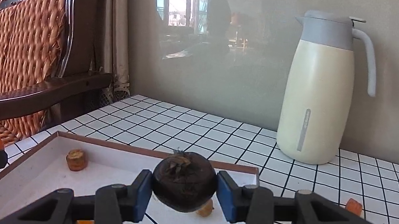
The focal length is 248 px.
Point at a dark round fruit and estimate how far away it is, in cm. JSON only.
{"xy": [184, 186], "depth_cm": 12.6}
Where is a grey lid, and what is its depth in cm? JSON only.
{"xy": [325, 15], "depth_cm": 33.9}
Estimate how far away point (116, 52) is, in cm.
73.3
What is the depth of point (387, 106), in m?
0.416
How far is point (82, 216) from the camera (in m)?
0.084
